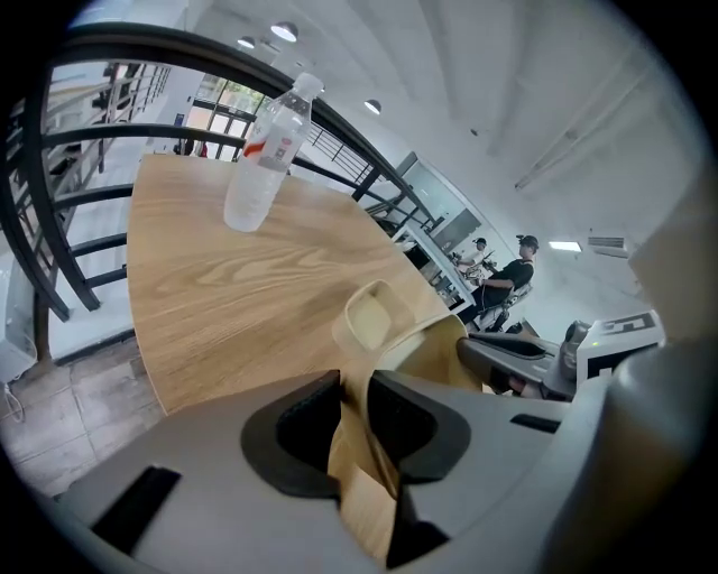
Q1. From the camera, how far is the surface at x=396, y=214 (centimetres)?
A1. 506.5

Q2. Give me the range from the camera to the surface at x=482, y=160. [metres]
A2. 3.073

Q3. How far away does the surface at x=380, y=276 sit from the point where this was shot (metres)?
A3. 0.430

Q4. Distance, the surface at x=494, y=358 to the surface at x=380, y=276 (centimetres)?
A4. 33.0

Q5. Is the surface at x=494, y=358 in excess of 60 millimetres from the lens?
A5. Yep.

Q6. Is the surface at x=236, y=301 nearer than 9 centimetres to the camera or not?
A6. Nope.

